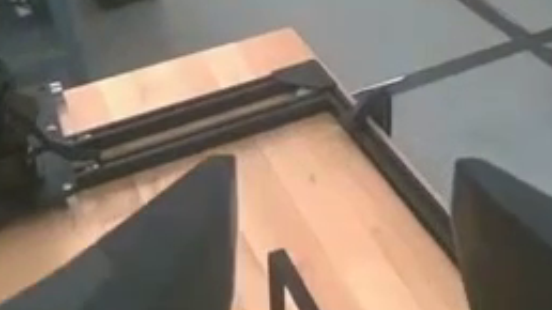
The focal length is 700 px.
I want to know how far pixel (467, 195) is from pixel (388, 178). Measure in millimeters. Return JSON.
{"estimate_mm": 650}

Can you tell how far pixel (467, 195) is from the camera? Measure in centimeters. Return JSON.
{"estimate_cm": 10.3}

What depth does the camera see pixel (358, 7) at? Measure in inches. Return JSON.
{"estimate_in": 104.1}

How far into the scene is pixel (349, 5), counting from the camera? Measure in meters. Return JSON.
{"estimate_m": 2.661}

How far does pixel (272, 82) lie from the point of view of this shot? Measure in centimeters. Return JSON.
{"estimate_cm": 86.1}

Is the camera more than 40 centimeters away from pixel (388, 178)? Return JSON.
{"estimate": true}

